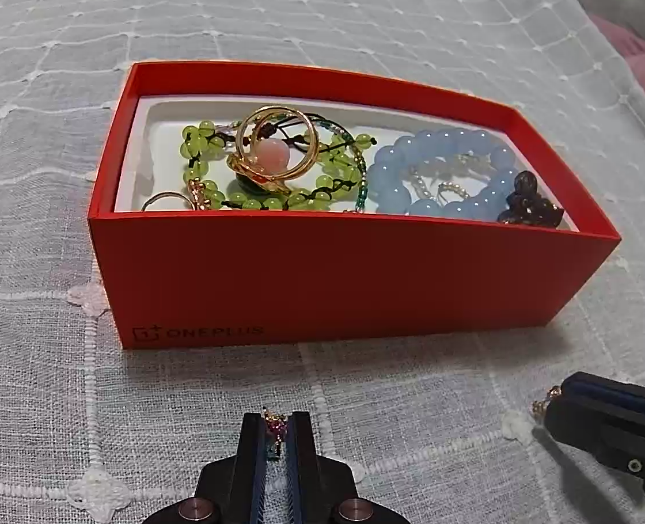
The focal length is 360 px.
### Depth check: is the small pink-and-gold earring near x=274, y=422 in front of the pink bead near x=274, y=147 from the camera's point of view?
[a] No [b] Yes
b

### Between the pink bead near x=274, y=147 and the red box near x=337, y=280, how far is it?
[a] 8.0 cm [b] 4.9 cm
b

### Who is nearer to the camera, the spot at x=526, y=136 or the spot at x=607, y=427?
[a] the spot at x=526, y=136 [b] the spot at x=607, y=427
b

